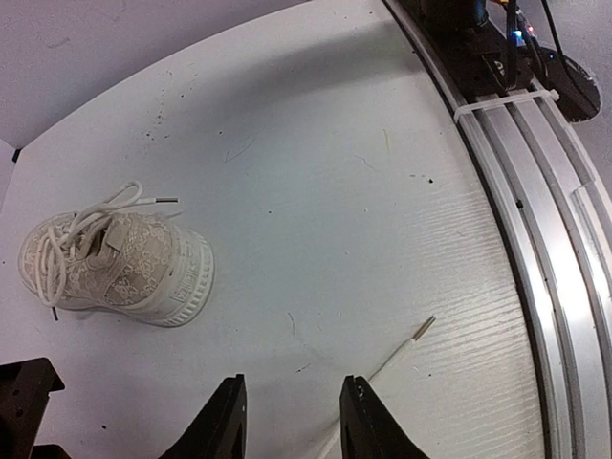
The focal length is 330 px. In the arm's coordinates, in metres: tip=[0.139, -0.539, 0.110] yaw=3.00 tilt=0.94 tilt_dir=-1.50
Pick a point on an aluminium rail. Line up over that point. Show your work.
Aluminium rail: at (535, 191)
Spot straight below the gripper: (348, 380)
Gap right in the image ≈ 0.142 m
Gap up in the image ≈ 0.103 m
Image right, in the arm's axes = (cos(yaw), sin(yaw)) = (cos(3.00), sin(3.00)) = (-0.990, 0.141)
Image up, in the arm's axes = (-sin(yaw), cos(yaw)) = (-0.141, -0.990)
Move = gap right × image right + gap up × image up = 0.142 × (-0.990, 0.141) + 0.103 × (-0.141, -0.990) = (-0.155, -0.082) m
New position = tip + move = (0.139, -0.539) + (-0.155, -0.082) = (-0.016, -0.621) m
Distance to move = √((-0.155)² + (-0.082)²) = 0.175 m
Lined up before the move (within 0.02 m)? 0.175 ≥ 0.02, so no
